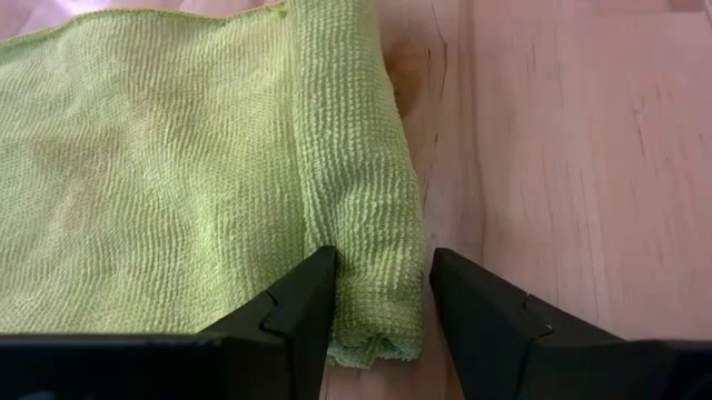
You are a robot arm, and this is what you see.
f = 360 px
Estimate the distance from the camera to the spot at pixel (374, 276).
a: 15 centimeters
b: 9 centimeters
b
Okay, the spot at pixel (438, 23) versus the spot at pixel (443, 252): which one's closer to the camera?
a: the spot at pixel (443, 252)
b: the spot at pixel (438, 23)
a
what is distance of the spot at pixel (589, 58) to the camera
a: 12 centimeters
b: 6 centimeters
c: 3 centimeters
a
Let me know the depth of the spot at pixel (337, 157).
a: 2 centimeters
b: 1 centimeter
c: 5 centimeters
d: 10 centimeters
d
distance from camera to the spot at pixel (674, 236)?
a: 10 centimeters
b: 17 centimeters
a
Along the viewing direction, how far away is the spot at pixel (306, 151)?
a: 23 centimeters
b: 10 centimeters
b
